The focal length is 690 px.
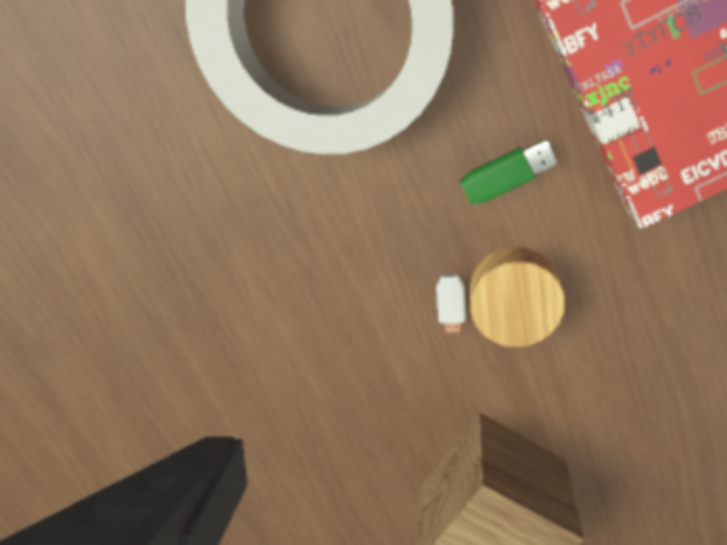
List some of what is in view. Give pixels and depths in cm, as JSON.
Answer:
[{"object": "plug", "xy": [506, 172], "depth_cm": 31.2}, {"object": "book", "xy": [717, 24], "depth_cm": 25.8}, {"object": "cylinder", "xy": [517, 297], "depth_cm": 32.3}, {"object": "block", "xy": [496, 516], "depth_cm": 32.7}]

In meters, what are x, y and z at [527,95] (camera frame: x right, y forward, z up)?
(0.076, 0.307, 0.082)

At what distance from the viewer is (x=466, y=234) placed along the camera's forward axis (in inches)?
13.28

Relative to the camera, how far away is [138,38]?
32.3 cm

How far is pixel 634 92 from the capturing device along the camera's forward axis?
27.3 cm

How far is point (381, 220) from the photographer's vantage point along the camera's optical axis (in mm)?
340

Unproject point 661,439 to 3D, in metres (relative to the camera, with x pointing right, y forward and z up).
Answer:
(0.168, 0.369, -0.095)

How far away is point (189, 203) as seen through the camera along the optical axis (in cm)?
35.0

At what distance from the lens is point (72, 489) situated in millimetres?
429

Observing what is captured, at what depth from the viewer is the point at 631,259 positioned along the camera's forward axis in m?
0.331

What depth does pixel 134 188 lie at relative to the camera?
1.152 ft

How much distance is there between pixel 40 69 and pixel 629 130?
265 millimetres

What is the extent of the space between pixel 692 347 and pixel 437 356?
13.6 cm
